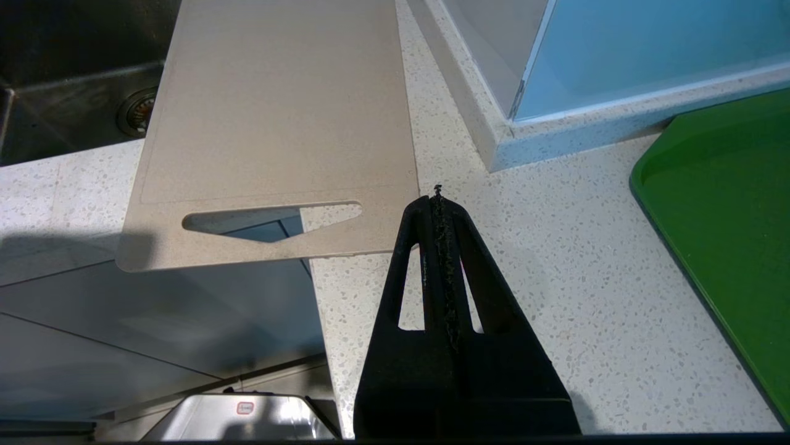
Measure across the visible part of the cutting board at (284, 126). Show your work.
Actual size ≈ 24.5 cm
Edge pixels: (147, 137), (409, 117)
Size in pixels = √((409 − 147)² + (137 − 117)²) = 263 px
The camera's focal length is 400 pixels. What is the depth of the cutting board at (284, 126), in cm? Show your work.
Depth = focal length × actual size / size in pixels = 400 × 24.5 / 263 = 37.3 cm
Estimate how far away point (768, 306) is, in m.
0.295
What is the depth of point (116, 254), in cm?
32.1
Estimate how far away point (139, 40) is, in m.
0.686
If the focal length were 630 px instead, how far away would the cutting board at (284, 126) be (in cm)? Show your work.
Depth = focal length × actual size / size in pixels = 630 × 24.5 / 263 = 58.7 cm
